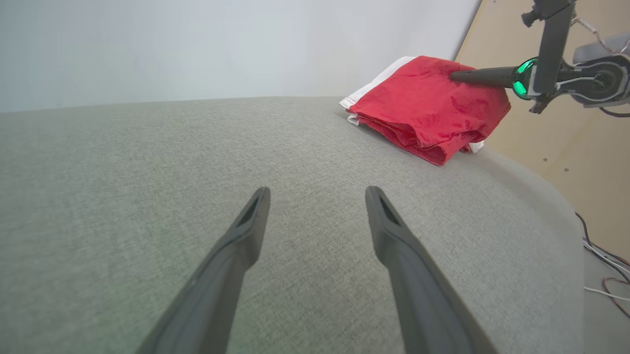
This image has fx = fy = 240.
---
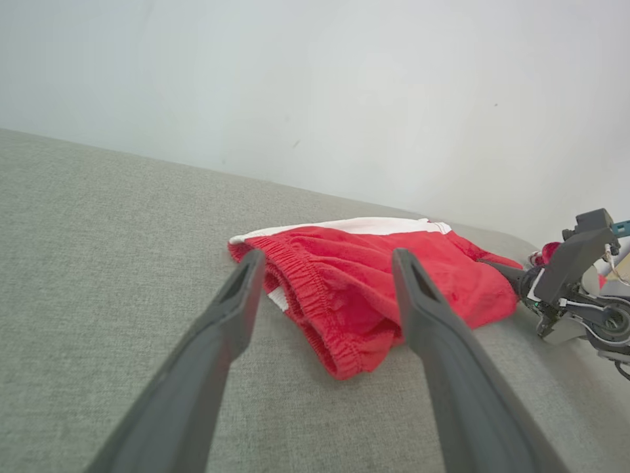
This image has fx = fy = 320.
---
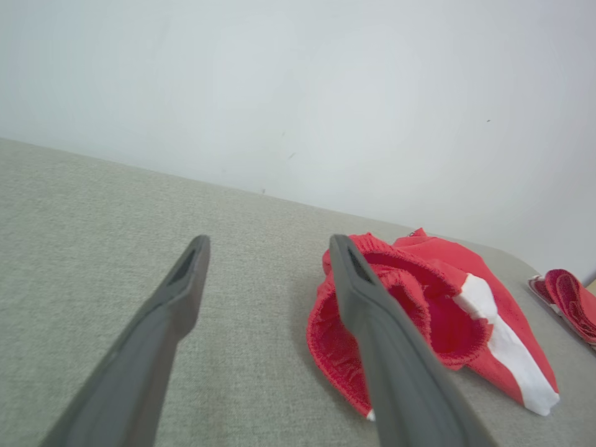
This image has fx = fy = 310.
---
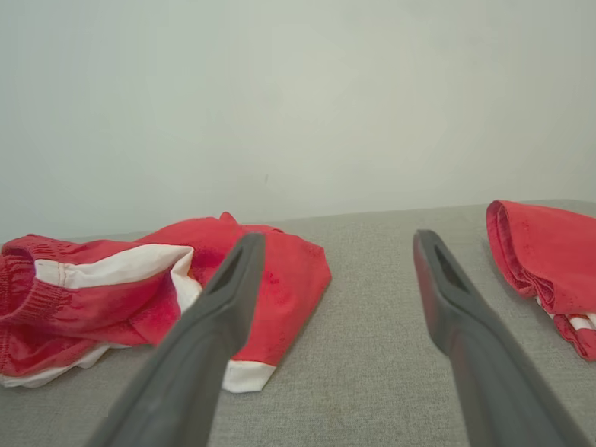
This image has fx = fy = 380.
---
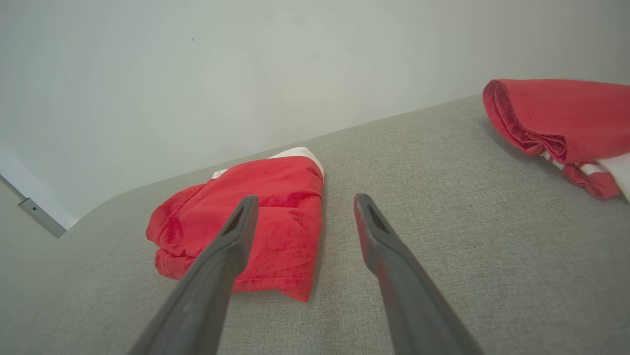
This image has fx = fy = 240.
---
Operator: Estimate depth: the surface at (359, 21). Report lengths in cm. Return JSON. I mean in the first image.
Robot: {"estimate_cm": 67.8}
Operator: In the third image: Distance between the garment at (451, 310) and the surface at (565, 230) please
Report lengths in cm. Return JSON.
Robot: {"estimate_cm": 100.5}
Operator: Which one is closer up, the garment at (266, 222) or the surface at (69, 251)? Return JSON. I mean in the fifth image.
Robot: {"estimate": "garment at (266, 222)"}
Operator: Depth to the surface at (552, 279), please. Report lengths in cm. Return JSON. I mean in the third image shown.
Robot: {"estimate_cm": 44.7}
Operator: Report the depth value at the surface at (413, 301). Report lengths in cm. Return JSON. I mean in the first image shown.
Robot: {"estimate_cm": 5.9}
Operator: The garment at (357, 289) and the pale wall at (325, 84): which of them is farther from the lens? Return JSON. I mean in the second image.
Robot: {"estimate": "pale wall"}
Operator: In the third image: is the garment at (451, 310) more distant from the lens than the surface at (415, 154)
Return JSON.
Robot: {"estimate": false}
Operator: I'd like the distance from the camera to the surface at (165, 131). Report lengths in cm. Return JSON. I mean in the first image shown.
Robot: {"estimate_cm": 21.2}
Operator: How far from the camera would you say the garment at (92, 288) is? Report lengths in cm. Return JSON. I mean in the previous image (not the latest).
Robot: {"estimate_cm": 27.8}
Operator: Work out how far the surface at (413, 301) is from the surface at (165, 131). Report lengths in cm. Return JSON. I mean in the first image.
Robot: {"estimate_cm": 22.9}
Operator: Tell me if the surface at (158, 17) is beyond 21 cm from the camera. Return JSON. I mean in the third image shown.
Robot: {"estimate": true}
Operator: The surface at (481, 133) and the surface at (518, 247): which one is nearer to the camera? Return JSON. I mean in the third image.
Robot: {"estimate": "surface at (481, 133)"}
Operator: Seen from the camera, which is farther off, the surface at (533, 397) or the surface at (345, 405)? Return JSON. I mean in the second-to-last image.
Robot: {"estimate": "surface at (345, 405)"}
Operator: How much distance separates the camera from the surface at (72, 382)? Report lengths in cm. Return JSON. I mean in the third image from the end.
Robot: {"estimate_cm": 13.7}
